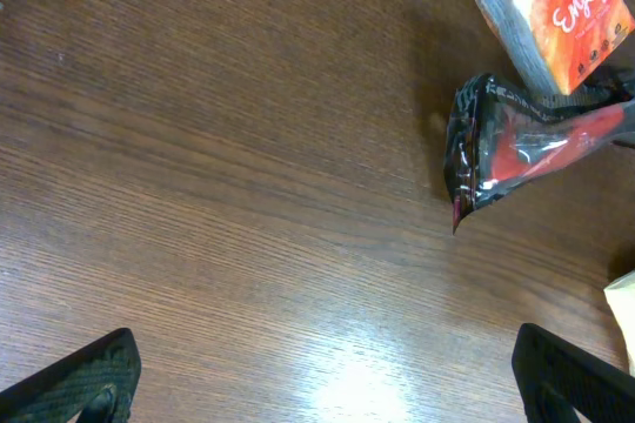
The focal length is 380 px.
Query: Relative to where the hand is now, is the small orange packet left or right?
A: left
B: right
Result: B: right
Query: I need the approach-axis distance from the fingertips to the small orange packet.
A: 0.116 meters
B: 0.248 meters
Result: A: 0.116 meters
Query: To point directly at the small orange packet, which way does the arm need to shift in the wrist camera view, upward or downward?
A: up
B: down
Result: A: up
